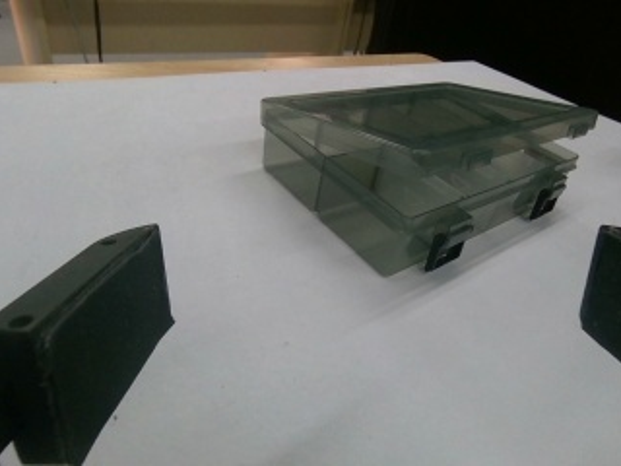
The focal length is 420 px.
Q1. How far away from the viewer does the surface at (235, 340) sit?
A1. 18.2 centimetres, roughly.

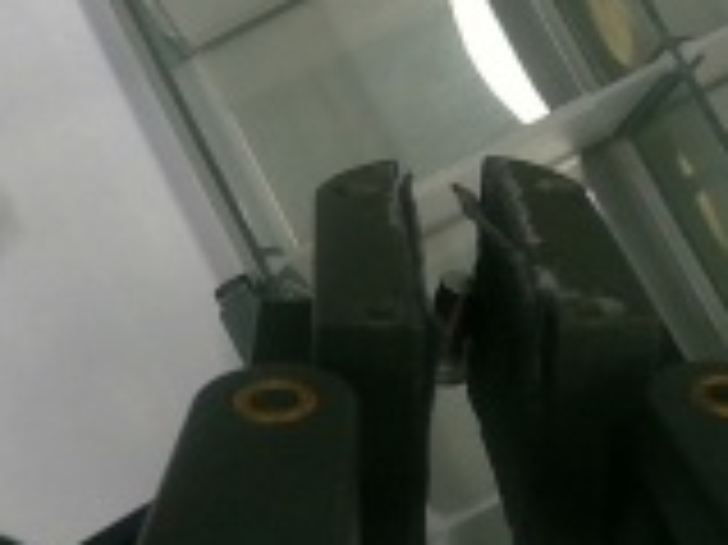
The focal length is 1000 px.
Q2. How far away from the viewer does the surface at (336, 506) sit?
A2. 6.4 centimetres, roughly.

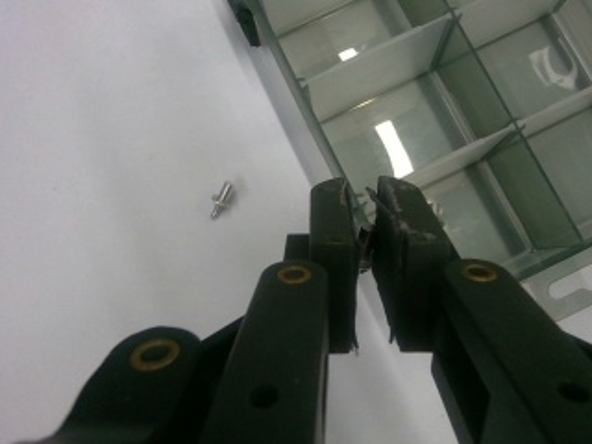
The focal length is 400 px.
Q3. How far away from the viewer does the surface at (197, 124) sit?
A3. 19.7 centimetres, roughly.

